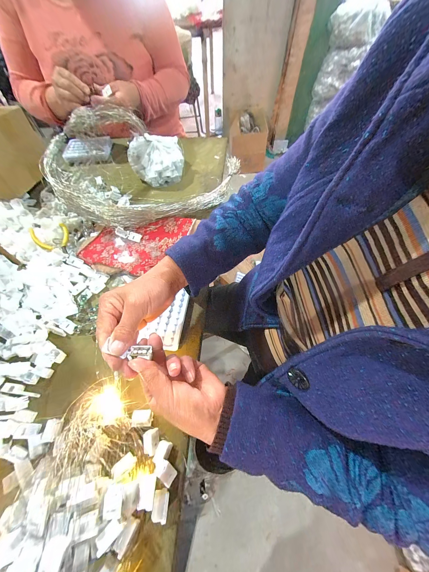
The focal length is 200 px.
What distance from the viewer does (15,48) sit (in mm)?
604

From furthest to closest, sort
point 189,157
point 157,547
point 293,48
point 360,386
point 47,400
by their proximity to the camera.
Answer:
point 293,48
point 189,157
point 47,400
point 157,547
point 360,386

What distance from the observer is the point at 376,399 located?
0.157 meters

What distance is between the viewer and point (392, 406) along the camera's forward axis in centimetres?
14.6

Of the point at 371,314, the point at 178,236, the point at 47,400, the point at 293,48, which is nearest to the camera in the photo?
the point at 371,314

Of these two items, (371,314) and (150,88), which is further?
(150,88)

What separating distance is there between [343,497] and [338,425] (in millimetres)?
73

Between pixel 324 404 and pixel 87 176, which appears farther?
pixel 87 176

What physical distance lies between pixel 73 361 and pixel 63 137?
1.543 ft

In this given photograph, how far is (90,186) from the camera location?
0.534 m

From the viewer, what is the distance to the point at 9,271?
371 millimetres

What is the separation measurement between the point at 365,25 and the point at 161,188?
1.661m

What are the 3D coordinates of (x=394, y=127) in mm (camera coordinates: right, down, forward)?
(115, -101, 129)

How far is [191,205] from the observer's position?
462 millimetres

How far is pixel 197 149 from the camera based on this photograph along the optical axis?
2.065 feet

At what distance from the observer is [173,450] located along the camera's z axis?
0.875ft

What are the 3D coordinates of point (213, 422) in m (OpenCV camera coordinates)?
(-0.001, 0.146, 0.216)

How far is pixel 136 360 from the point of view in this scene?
226 mm

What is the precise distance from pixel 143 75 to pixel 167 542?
3.641ft

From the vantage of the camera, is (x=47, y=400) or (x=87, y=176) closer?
(x=47, y=400)

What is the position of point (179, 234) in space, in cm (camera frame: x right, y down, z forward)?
(-7.7, -11.2, 44.2)

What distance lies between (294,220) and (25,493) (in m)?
0.437

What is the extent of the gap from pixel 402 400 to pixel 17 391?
0.466 m
